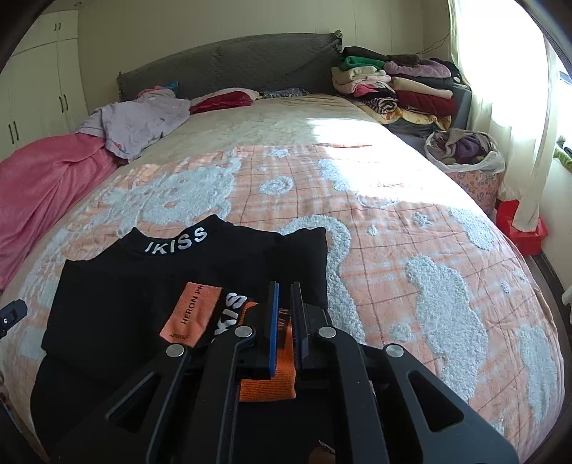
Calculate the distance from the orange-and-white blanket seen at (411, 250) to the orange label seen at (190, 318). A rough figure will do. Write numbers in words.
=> Ten inches.
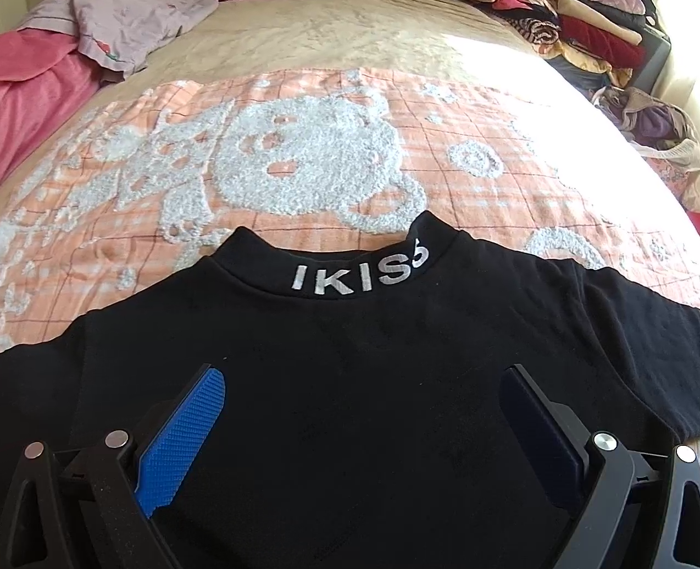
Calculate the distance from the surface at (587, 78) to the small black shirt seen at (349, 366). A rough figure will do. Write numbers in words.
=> Sixty-five inches.
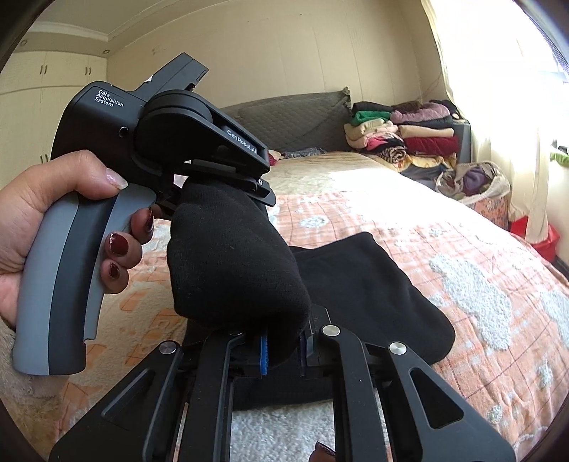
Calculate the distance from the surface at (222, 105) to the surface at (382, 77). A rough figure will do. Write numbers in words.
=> Seventy inches.
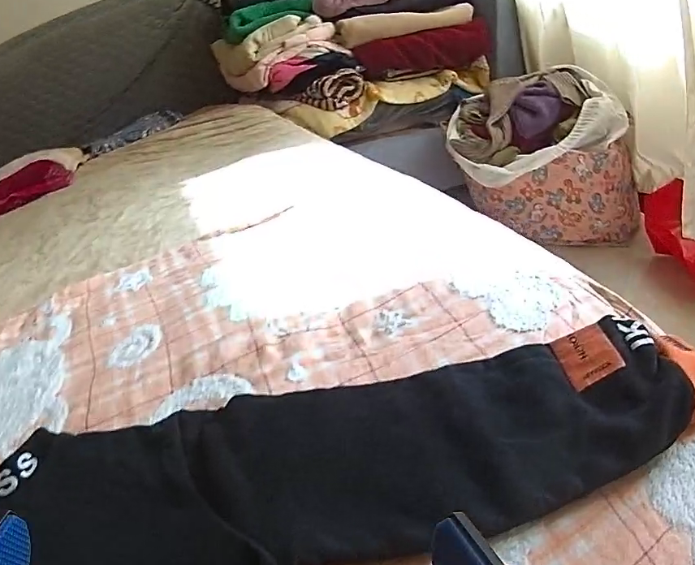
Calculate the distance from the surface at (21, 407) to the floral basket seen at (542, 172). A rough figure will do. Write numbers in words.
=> Fifty-two inches.
